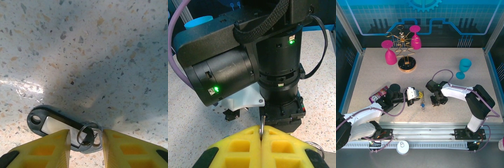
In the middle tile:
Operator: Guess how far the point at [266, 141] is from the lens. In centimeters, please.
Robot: Approximately 6.9 centimeters.
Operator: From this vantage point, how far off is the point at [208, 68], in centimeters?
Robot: Roughly 10.8 centimeters.
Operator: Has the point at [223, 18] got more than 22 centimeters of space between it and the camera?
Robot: Nope
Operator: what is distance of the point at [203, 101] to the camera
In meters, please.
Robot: 0.117 meters.
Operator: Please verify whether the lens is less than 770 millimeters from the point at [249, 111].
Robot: Yep
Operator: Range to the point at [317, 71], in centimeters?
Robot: About 36.7 centimeters.
